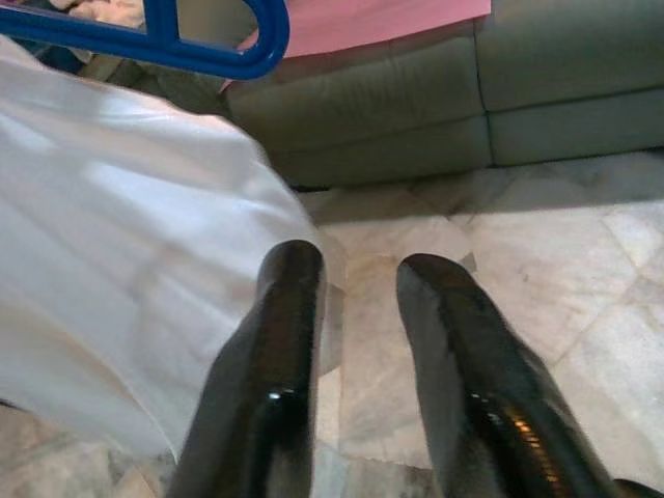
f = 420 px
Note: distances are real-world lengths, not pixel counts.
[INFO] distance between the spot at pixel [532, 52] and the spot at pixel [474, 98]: 12.7 centimeters
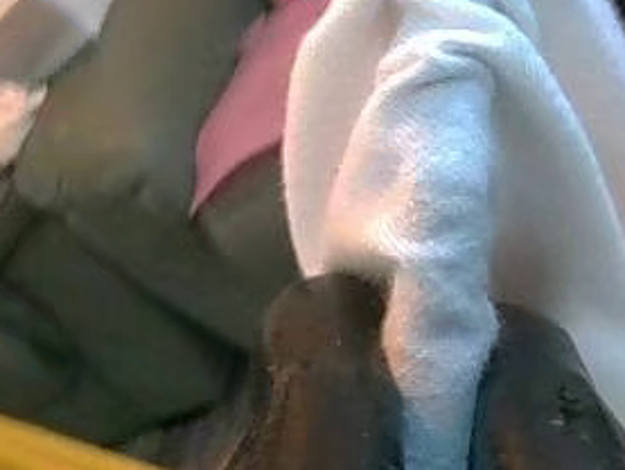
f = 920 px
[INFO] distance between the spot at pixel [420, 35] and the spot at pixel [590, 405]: 3.7 centimeters
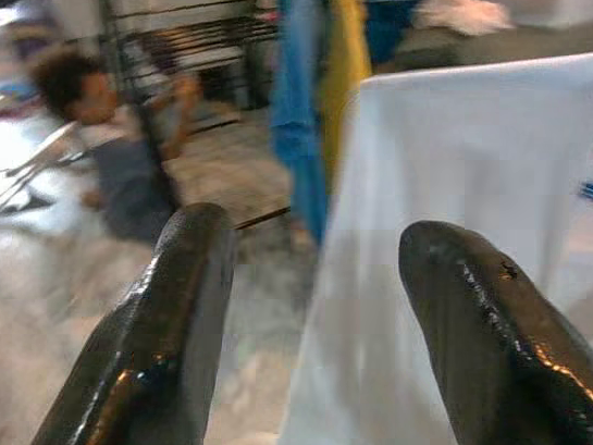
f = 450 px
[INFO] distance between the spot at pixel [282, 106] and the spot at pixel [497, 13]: 62.9 centimeters
